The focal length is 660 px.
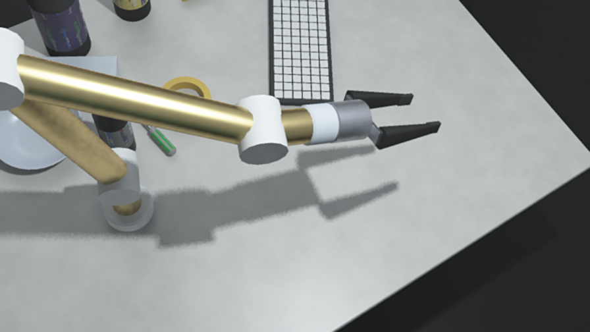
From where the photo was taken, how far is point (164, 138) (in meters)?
1.26

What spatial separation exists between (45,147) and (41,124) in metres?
0.42

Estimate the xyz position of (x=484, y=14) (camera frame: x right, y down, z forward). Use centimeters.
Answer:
(68.4, -54.8, 238.8)

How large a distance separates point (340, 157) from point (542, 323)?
3.290 ft

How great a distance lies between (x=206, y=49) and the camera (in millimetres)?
1373

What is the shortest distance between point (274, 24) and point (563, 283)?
121.8 centimetres

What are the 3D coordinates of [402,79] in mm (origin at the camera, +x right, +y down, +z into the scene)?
(227, -182, 1391)

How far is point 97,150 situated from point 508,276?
1.41 meters

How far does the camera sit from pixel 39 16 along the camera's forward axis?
3.926ft

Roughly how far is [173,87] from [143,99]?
50.3 cm

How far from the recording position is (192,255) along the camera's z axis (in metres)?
1.18

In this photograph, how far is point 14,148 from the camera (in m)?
1.23

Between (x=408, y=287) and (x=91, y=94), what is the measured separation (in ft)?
4.42

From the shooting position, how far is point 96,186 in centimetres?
122.2

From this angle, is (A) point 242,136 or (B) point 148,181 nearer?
(A) point 242,136

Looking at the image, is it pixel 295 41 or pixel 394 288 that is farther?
pixel 295 41

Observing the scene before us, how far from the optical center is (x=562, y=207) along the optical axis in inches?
82.19

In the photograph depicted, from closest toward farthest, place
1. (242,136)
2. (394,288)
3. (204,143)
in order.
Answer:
(242,136) → (394,288) → (204,143)

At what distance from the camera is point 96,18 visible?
4.521ft

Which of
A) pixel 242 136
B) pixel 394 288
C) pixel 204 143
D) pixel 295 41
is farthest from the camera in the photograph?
pixel 295 41

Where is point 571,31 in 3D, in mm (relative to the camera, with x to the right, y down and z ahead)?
(1003, -488, 2395)

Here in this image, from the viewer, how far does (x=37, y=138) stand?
1246 mm
